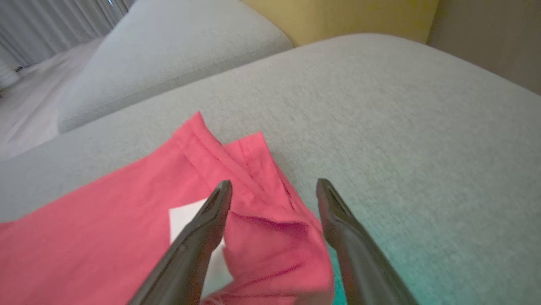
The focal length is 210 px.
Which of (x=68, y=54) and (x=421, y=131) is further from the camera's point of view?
(x=68, y=54)

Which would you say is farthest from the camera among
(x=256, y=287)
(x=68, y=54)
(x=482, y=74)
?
(x=68, y=54)

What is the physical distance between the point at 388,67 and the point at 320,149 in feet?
0.483

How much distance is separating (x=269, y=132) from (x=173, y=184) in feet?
0.278

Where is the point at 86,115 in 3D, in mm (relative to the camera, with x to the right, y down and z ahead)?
(-365, -106, 400)

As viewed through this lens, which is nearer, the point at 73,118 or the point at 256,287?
the point at 256,287

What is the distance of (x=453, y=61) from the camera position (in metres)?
0.223

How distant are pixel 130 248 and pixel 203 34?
1.637ft

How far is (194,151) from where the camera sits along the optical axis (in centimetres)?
14.3

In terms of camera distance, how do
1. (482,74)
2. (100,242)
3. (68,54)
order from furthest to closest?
(68,54) → (482,74) → (100,242)

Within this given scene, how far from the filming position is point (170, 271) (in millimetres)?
62

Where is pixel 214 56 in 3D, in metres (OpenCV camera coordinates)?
(-0.116, -0.228, 0.420)

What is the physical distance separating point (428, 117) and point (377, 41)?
18.9cm

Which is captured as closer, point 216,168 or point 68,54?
point 216,168

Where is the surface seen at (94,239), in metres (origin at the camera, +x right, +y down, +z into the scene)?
(-0.102, 0.041, 0.118)

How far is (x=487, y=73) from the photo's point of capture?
0.662 feet

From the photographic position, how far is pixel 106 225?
4.86 inches

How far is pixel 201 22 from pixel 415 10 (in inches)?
19.17

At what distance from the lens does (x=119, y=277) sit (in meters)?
0.105

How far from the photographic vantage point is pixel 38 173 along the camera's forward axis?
0.204m

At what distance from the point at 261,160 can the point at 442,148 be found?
0.411 feet

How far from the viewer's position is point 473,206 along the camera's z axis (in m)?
0.113

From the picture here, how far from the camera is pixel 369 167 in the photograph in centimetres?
13.9
